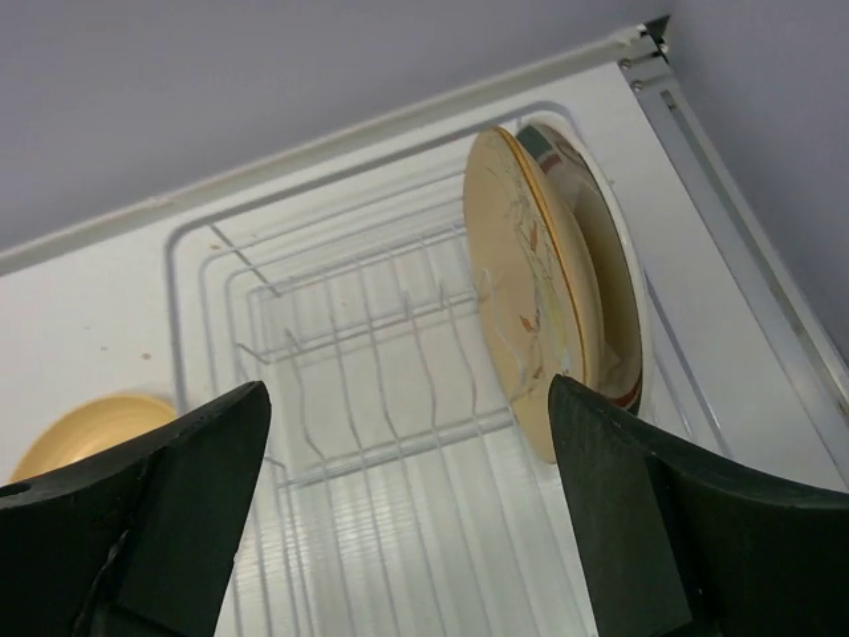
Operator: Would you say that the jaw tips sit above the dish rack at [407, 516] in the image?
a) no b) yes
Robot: b
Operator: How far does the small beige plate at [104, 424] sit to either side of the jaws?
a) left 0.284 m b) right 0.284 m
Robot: a
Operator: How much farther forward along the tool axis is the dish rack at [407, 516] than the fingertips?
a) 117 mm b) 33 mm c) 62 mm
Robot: c
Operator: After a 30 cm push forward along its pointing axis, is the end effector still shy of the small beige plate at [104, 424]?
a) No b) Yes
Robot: a
